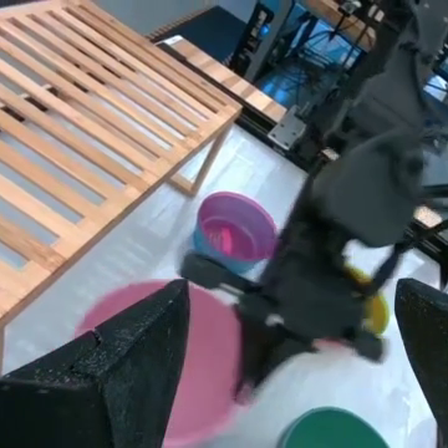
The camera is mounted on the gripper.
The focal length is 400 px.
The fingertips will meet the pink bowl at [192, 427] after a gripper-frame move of 6.6 cm left, 21.7 cm down and 16.4 cm forward.
